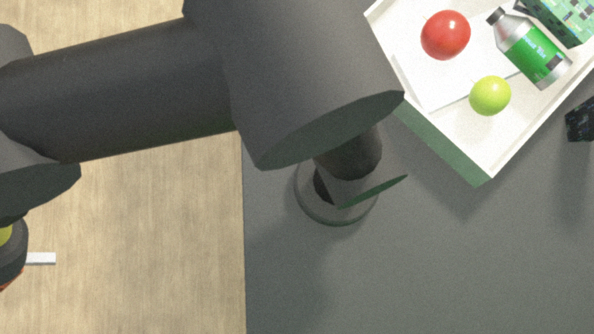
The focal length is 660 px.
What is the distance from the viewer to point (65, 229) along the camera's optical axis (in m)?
1.56

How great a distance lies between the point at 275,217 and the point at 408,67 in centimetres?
30.8

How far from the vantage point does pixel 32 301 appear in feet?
4.97

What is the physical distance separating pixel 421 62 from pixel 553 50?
7.57 inches

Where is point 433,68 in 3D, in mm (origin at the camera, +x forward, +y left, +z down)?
(1013, -212, -152)

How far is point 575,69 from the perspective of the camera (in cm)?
105.4

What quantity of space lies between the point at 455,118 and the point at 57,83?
29.22 inches

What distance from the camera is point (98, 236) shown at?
61.33 inches

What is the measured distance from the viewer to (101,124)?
0.39 m

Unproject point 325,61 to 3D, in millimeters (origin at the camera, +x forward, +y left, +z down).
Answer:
(341, -15, -55)

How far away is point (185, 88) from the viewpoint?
37.1cm

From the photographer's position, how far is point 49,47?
166.0cm

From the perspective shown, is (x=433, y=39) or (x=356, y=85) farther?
(x=433, y=39)

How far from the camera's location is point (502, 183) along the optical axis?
39.62 inches

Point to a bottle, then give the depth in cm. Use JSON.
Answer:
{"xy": [528, 48], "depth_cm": 96.9}

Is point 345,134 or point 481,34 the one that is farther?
point 481,34

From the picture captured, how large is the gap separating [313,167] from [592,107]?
41.4 cm

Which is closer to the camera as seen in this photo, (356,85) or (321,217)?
(356,85)
